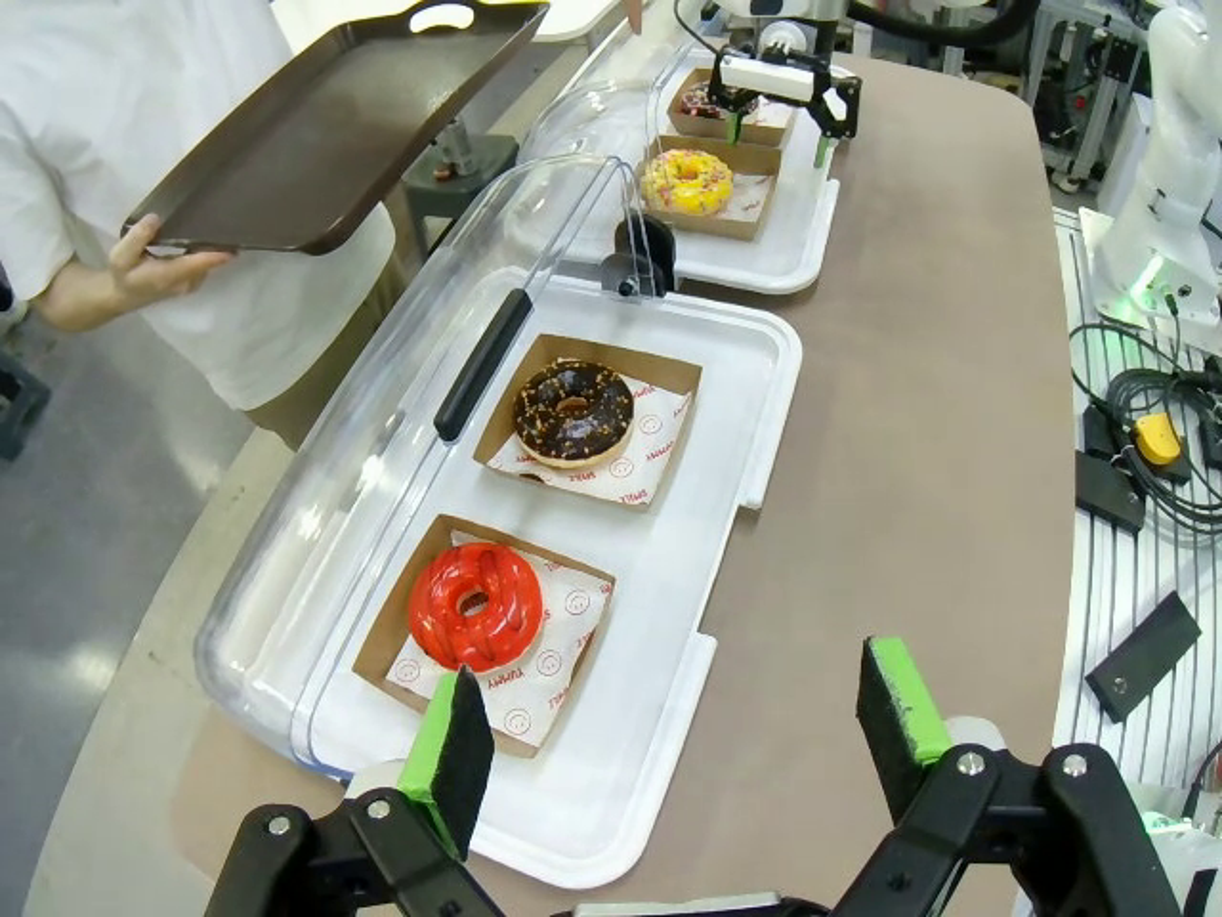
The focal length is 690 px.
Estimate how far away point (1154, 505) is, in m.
0.592
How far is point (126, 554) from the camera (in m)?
1.558
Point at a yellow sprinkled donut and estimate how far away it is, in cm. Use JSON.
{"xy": [684, 180], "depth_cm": 66.4}
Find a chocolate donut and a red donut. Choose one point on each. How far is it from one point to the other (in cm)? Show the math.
Chocolate donut: pixel (575, 405), depth ≈ 52.7 cm
Red donut: pixel (485, 639), depth ≈ 43.0 cm
Difference in the image plane ≈ 16.6 cm
Depth difference = 52.7 - 43.0 = 9.7 cm
Straight-line distance = √(difference in the image plane² + depth difference²) = √(16.6² + 9.7²) = 19.2 cm
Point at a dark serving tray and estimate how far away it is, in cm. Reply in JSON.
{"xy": [287, 176], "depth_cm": 49.3}
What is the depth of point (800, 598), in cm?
46.1
